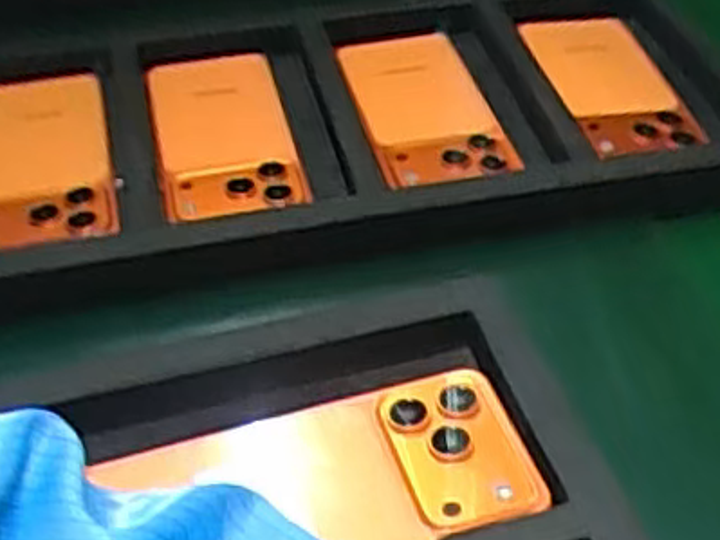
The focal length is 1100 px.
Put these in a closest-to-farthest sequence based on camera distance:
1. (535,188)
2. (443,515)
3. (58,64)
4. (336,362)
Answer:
(443,515) → (336,362) → (535,188) → (58,64)

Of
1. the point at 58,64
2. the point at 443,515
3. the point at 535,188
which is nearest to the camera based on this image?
the point at 443,515

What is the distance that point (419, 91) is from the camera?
25.49 inches

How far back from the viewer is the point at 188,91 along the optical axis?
2.151 ft

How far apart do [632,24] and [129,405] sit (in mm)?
442

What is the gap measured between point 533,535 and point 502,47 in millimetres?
365

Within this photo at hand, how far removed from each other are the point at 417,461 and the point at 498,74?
30.0 centimetres

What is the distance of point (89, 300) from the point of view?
52.1 cm

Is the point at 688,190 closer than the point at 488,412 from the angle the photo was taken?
No

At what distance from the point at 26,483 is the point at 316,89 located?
1.285 ft

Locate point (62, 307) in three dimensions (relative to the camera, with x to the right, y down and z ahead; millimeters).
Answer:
(-140, 18, 524)

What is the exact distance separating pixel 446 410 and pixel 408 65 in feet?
1.005

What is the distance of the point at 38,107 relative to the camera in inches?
24.46

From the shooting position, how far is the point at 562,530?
369mm

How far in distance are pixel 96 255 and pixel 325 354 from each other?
147 mm

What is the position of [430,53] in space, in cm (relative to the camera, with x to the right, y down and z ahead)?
(4.3, -13.1, 66.6)

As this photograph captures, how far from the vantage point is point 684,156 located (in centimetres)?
58.7

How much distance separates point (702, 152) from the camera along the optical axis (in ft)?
1.934

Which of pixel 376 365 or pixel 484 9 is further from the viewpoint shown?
pixel 484 9

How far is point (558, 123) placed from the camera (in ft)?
1.953

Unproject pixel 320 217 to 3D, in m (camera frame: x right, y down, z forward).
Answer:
(-0.020, -0.026, 0.549)

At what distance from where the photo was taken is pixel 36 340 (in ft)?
1.730
